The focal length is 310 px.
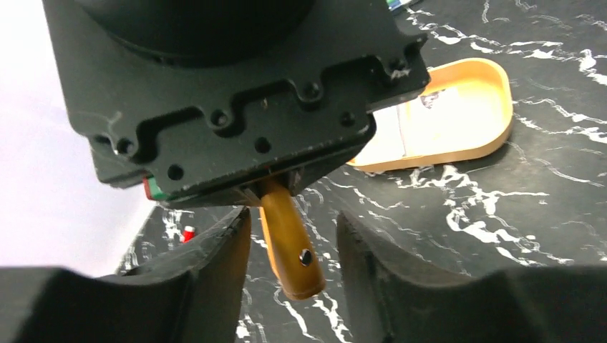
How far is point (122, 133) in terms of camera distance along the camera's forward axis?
0.063 m

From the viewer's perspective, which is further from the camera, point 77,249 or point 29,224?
point 77,249

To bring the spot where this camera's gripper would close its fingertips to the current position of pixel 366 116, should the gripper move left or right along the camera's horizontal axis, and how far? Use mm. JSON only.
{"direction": "right", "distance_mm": 18}

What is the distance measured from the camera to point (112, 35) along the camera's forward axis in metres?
0.062

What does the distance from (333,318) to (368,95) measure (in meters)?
0.371

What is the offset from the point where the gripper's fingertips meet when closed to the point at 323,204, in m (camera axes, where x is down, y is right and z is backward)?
(0.023, 0.038, -0.281)

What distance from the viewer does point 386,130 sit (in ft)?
1.227

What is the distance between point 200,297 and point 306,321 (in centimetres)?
37.1

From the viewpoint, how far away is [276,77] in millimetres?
64

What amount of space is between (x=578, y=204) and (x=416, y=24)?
0.935 ft

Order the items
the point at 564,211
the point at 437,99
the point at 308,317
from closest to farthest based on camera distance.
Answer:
the point at 564,211 < the point at 437,99 < the point at 308,317

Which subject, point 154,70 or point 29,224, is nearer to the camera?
point 154,70

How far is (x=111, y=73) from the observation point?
64 millimetres

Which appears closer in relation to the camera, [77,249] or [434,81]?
[434,81]

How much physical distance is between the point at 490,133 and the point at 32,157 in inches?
26.73

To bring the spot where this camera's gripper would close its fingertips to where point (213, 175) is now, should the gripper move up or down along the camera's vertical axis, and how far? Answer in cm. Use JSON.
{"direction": "up", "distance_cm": 1.7}

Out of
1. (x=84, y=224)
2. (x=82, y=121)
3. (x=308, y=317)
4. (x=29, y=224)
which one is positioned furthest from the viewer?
(x=84, y=224)

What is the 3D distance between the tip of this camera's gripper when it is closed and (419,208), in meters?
0.252

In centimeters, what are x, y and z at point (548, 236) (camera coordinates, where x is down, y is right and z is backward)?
(5.7, 23.3, -28.4)

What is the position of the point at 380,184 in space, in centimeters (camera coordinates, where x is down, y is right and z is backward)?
(1.3, 10.4, -39.1)

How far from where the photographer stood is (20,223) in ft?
1.819

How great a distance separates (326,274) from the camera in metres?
0.403

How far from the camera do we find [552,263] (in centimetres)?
27.7

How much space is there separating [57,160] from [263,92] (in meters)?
0.631

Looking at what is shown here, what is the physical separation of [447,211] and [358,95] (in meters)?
0.313

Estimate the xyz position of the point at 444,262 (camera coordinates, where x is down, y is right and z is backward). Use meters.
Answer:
(0.094, 0.157, -0.327)

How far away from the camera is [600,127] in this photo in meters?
0.281
